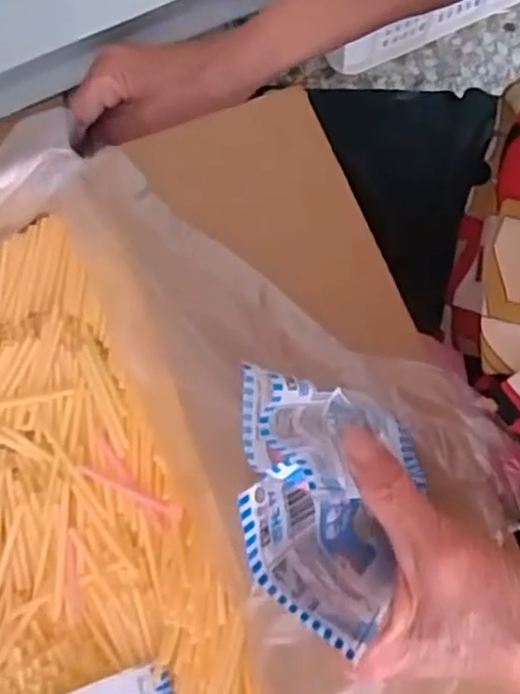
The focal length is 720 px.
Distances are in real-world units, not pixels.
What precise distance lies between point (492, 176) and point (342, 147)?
0.11 meters

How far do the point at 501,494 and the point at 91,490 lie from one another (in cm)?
21.4

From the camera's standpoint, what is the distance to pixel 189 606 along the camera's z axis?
1.291ft

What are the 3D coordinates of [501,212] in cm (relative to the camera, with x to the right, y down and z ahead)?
(12.5, -7.0, 36.4)

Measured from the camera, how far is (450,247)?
500mm

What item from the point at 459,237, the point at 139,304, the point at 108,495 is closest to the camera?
the point at 139,304

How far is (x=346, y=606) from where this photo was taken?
0.28 m

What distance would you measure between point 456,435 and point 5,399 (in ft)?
0.82

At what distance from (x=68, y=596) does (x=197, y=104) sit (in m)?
0.28

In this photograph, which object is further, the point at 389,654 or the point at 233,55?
the point at 233,55

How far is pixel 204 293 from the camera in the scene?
0.37 m

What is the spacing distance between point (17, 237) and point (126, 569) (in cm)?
20.1

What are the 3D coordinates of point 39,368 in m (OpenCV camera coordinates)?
(-0.126, 0.009, 0.434)

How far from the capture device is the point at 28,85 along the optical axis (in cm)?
45.7

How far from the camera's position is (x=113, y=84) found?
0.42m

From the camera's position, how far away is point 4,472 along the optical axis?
16.75 inches

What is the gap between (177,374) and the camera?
375mm

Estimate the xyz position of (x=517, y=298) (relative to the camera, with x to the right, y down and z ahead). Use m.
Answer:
(0.119, -0.023, 0.332)

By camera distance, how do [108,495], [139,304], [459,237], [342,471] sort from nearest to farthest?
[342,471] → [139,304] → [108,495] → [459,237]

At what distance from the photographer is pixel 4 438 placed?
0.43m

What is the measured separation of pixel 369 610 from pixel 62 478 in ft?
0.66

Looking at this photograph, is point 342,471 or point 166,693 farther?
point 166,693
